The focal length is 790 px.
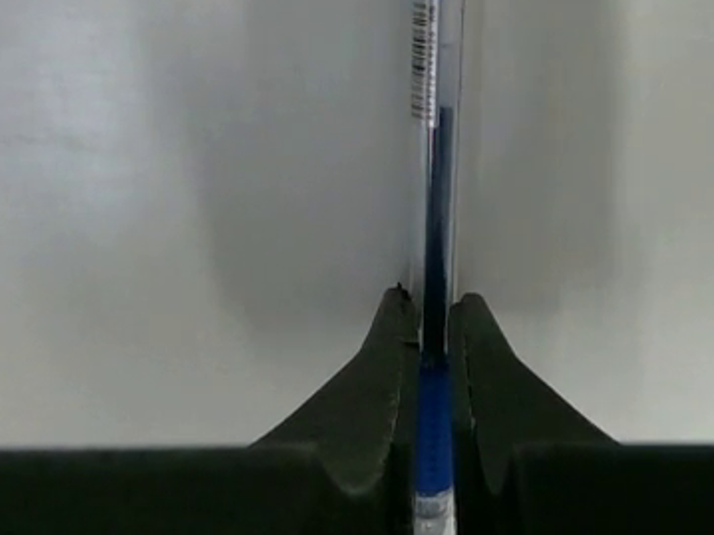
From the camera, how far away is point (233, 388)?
0.166 metres

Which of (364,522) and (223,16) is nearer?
(364,522)

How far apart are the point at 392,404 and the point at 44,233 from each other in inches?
3.48

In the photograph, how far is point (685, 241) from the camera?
14.4cm

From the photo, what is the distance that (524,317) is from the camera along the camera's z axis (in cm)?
15.4

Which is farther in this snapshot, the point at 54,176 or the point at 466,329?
the point at 54,176

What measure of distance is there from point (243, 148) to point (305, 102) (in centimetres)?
1.4

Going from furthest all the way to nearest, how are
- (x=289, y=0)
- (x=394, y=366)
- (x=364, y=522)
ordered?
(x=289, y=0), (x=394, y=366), (x=364, y=522)

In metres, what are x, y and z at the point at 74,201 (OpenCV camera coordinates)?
(-0.052, -0.012, 0.151)

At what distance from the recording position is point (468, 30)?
0.130m

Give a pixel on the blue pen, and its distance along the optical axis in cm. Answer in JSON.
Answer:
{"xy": [436, 68], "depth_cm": 13.0}

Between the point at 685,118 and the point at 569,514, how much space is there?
11.0 centimetres

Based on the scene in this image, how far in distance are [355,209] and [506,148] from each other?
30 mm

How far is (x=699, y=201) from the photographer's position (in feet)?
0.459

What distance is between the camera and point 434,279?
146 mm

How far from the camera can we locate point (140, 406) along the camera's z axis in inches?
6.70

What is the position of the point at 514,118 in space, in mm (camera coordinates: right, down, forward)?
(28, -27, 136)

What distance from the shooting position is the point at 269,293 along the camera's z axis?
15.6cm
